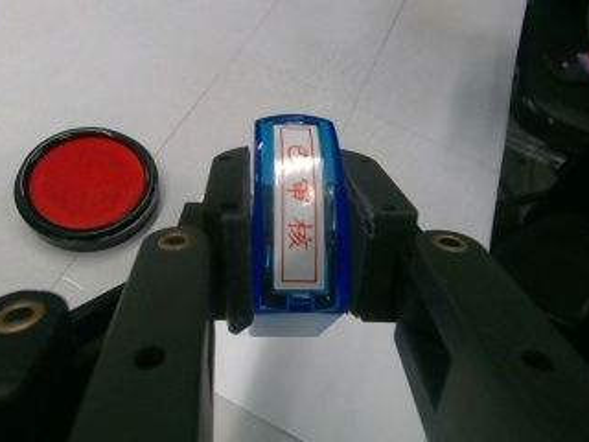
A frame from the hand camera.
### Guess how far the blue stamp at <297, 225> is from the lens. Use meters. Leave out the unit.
0.096

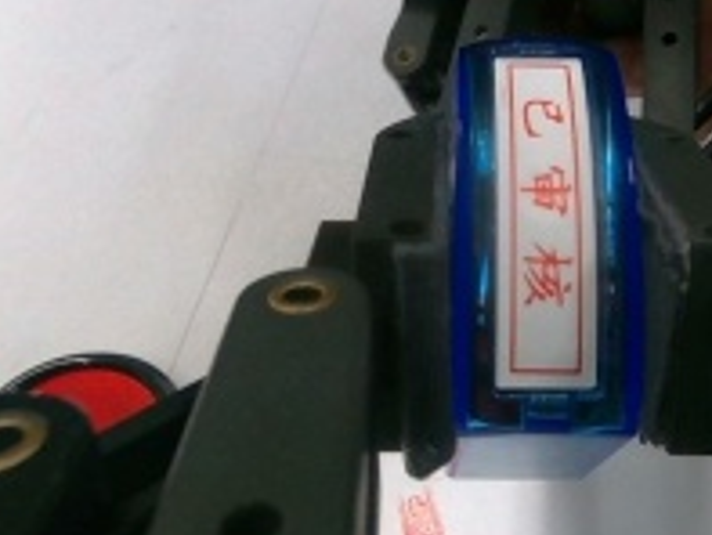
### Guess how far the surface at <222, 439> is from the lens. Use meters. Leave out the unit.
0.063

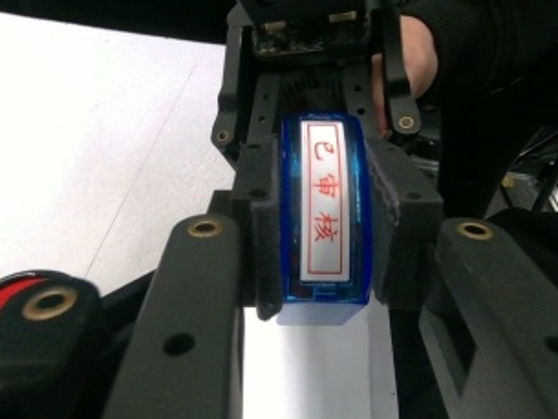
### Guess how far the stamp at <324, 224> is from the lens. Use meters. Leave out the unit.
0.120

